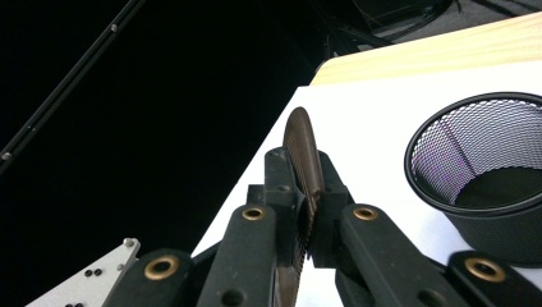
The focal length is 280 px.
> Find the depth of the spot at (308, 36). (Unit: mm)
I'd estimate 1529 mm.
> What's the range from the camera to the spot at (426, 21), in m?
Its depth is about 1.414 m.
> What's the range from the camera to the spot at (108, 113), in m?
Roughly 1.030 m from the viewpoint.
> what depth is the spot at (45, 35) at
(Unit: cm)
Approximately 90.2 cm.
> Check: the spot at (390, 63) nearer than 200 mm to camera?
No
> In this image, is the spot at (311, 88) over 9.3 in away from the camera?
Yes
